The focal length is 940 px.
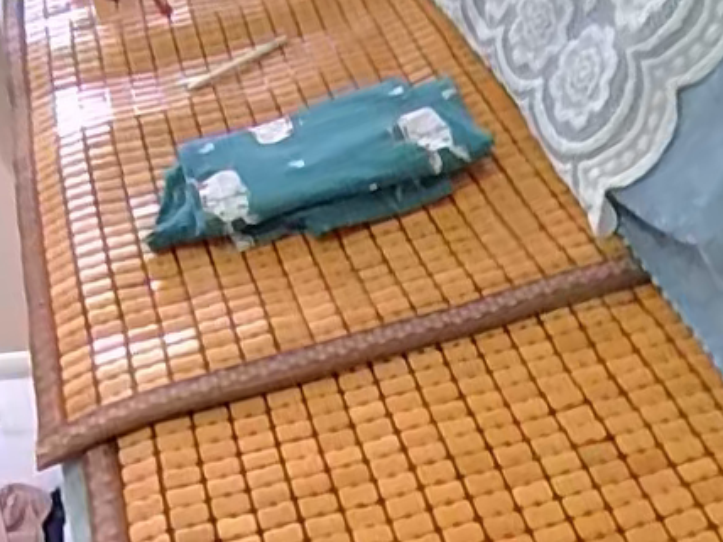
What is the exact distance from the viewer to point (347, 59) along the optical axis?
41.85 inches

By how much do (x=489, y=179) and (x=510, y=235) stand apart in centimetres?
7.0

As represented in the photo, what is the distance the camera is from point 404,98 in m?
0.925

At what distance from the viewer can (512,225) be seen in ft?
2.779

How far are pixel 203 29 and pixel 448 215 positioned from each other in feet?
1.386

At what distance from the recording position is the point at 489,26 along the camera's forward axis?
98.9 cm

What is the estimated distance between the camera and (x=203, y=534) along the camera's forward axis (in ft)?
2.110

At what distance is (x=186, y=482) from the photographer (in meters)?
0.674

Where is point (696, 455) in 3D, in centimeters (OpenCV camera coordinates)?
(24.1, 13.2, 67.8)

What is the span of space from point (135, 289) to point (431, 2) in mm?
530

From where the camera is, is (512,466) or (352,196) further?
(352,196)

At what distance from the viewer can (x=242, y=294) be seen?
80.3 cm

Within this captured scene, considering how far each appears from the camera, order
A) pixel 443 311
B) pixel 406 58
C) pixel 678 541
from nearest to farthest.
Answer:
pixel 678 541, pixel 443 311, pixel 406 58

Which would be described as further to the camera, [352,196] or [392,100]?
[392,100]

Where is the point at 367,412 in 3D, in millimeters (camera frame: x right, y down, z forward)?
(4, 107, 713)

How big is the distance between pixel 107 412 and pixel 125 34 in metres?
0.519

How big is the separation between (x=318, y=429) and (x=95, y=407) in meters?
0.176

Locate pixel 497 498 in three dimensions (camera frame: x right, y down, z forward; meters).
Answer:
(0.095, 0.159, 0.656)

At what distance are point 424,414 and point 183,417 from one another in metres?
0.182

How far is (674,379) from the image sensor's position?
723mm

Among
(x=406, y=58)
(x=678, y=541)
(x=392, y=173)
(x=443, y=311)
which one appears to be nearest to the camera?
(x=678, y=541)

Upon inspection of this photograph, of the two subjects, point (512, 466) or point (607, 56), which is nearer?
point (512, 466)

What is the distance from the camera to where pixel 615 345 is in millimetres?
753
